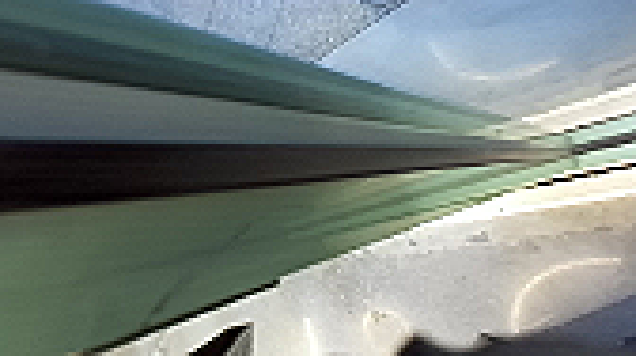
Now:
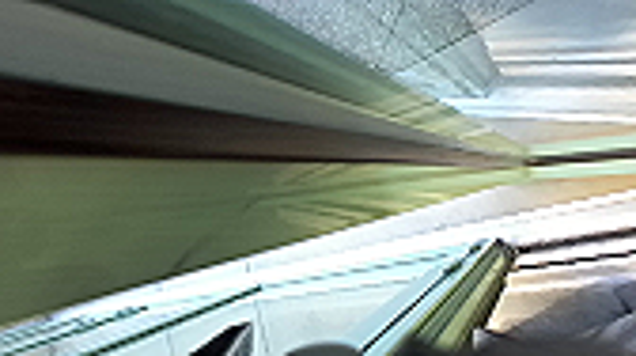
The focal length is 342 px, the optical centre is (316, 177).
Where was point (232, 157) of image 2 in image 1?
moved
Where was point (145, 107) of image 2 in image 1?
moved
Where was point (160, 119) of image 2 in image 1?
moved
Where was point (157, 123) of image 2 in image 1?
moved
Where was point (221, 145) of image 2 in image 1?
moved
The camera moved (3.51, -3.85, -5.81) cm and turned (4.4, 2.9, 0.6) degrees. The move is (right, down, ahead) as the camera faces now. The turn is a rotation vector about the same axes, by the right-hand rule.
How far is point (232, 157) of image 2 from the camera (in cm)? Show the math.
In image 1: it moved, so can't triangulate
Depth by eye ≈ 14.7 cm
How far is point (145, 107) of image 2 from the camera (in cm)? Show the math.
In image 1: it moved, so can't triangulate
Depth by eye ≈ 11.5 cm
